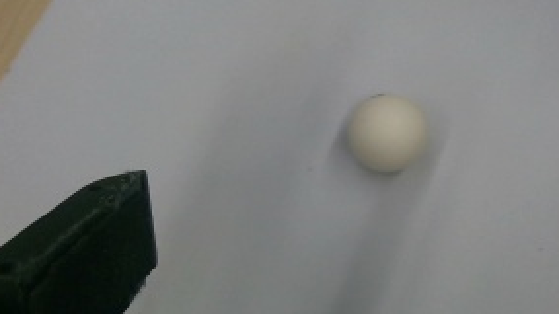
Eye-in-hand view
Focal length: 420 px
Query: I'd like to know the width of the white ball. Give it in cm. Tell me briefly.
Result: About 3.9 centimeters, judging by the image.
